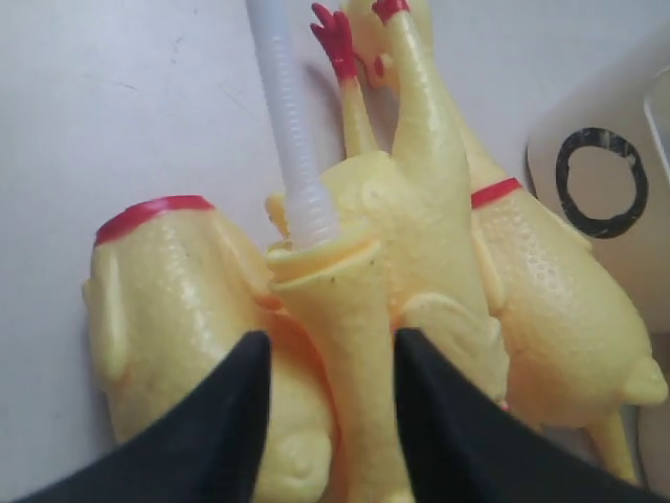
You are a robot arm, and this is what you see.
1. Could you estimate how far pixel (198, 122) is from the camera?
0.268 m
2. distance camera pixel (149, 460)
0.069 m
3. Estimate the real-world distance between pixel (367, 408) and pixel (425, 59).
0.151 m
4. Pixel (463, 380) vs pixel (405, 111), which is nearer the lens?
pixel (463, 380)
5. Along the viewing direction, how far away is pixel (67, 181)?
0.234 m
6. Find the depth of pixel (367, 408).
0.168 m
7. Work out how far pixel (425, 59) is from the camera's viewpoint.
0.231 m
